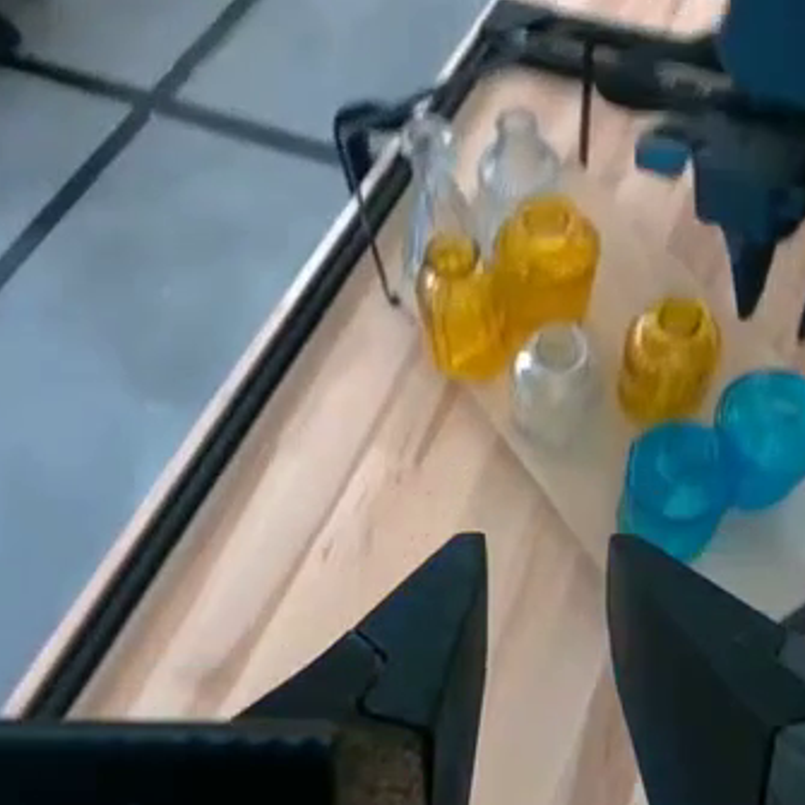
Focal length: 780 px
Input: If this photo were printed and then turned round through a half circle, which side would the amber vase seen at (546, 239) be on, left or right?
Output: Left.
Input: If a crop box centered on the yellow vase seen at (669, 366) were slid until it was centered on the amber vase seen at (546, 239), would it slide right or left?
Output: Left.
